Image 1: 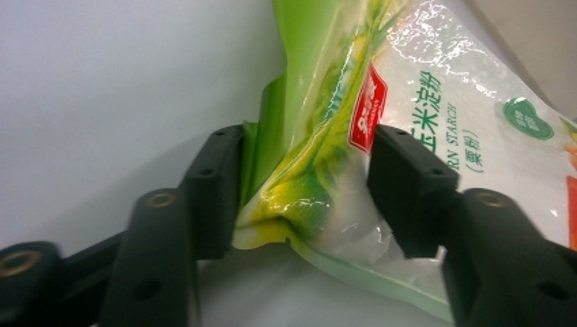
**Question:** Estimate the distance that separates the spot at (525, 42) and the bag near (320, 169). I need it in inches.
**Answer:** approximately 7.8 in

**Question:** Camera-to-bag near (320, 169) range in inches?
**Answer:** approximately 3.5 in

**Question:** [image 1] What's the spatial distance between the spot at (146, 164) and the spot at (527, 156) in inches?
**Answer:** approximately 6.1 in

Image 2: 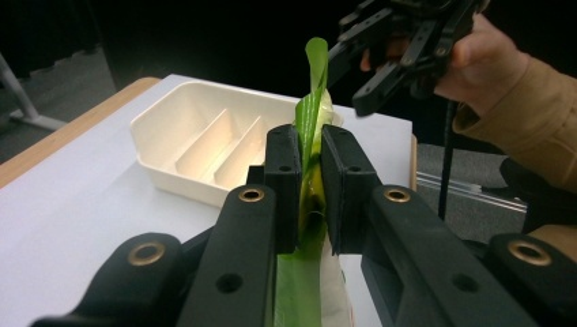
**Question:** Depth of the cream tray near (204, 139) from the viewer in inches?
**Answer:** approximately 15.1 in

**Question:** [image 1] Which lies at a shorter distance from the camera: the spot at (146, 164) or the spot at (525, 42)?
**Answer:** the spot at (146, 164)

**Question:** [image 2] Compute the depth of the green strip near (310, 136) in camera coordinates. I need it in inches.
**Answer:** approximately 4.4 in

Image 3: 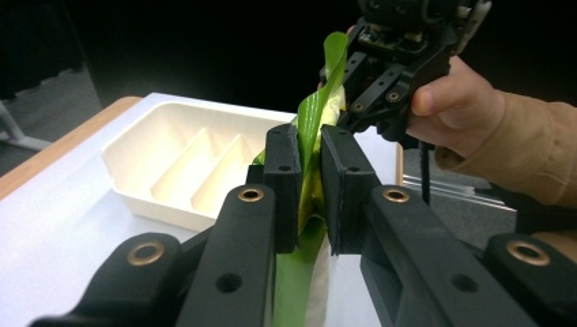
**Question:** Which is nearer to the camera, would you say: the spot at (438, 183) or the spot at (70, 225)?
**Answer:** the spot at (70, 225)

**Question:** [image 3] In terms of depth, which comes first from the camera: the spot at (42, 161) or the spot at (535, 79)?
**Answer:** the spot at (42, 161)

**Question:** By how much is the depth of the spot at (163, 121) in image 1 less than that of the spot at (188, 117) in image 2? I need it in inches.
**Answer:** 12.9 in

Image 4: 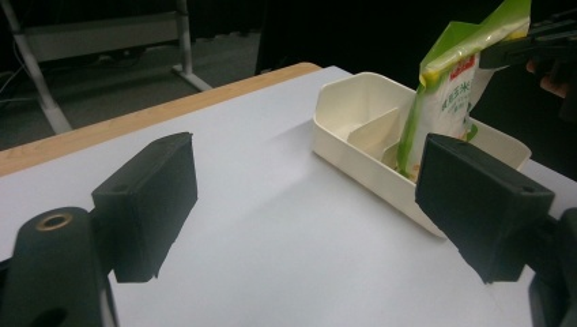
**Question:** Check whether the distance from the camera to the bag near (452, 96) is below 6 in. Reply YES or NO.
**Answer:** NO

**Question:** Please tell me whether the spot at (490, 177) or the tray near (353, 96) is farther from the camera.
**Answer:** the tray near (353, 96)

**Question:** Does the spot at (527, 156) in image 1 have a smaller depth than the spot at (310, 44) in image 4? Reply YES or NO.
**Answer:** YES

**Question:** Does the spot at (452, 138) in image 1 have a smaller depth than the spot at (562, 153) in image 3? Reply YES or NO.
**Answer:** YES

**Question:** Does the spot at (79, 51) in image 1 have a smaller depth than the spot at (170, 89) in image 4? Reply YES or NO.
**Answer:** YES

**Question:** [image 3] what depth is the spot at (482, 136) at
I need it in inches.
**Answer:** approximately 10.4 in

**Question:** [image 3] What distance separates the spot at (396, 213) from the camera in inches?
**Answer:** approximately 2.7 in

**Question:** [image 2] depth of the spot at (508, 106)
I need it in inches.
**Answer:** approximately 11.5 in

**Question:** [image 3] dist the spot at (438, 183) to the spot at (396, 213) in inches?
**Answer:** approximately 53.1 in

